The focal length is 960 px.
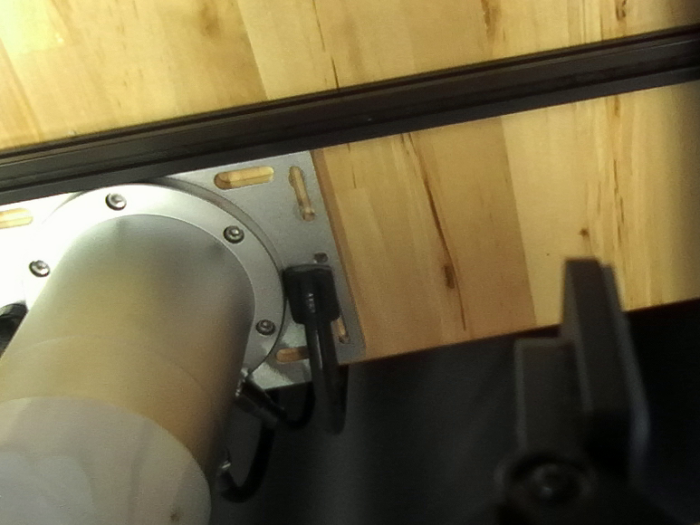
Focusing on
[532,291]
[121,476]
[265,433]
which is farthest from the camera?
[265,433]

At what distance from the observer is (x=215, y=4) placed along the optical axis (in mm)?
443

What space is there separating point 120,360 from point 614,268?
0.255 meters

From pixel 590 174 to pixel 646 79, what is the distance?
54 millimetres

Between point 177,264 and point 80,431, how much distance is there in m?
0.113

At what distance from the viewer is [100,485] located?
0.324 meters

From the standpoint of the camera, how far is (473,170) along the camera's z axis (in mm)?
469

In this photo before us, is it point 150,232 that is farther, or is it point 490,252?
point 490,252

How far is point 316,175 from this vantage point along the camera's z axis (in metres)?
0.473

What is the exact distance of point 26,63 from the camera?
0.461m

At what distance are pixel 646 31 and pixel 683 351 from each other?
0.396 meters

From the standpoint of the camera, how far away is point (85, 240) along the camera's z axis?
1.530 ft

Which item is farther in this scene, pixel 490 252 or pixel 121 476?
pixel 490 252

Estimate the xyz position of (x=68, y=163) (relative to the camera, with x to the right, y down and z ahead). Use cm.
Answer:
(-12.9, -4.6, 47.7)

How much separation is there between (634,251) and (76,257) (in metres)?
0.270

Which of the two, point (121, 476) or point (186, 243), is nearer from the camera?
point (121, 476)

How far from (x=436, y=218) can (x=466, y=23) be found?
0.097 metres

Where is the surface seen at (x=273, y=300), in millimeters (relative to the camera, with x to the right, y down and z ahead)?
(-38, 20, 508)

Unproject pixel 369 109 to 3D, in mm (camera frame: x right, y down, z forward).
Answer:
(10, -71, 453)

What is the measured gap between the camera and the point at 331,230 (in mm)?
490

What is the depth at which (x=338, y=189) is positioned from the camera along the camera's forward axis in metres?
0.479

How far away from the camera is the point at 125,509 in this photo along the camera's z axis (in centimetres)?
31.9

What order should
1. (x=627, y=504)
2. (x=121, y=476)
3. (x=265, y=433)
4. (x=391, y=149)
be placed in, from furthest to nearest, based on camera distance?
(x=265, y=433) → (x=391, y=149) → (x=121, y=476) → (x=627, y=504)
